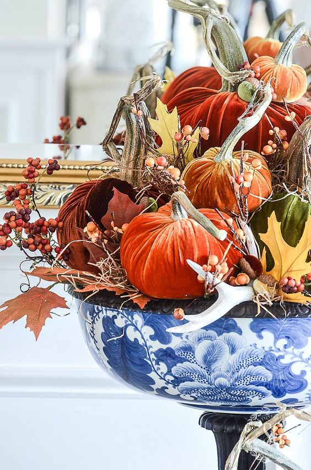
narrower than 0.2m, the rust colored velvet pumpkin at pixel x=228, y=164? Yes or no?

Yes.

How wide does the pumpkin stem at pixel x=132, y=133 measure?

0.049m.

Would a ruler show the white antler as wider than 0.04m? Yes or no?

Yes.

